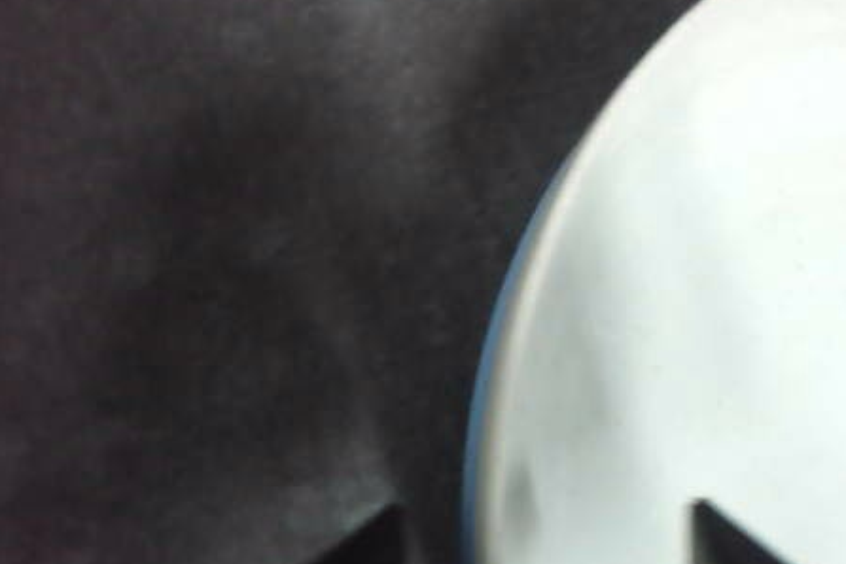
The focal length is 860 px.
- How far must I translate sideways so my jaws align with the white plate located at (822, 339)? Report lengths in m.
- right: 0.06 m
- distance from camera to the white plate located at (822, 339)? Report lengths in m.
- 0.19 m
